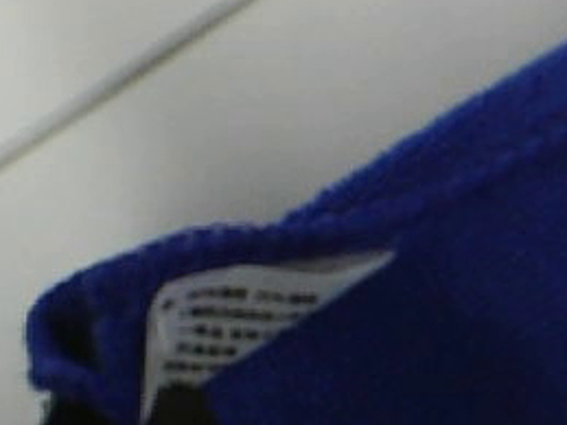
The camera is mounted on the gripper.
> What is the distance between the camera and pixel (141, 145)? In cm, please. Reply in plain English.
Pixel (141, 145) sits about 20.2 cm away.
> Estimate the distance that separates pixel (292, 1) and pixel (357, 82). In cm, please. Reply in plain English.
Looks like 2.1 cm.
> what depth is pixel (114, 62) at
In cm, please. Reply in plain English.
Close to 20.6 cm.
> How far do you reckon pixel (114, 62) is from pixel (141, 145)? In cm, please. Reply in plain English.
Around 1.8 cm, point to point.
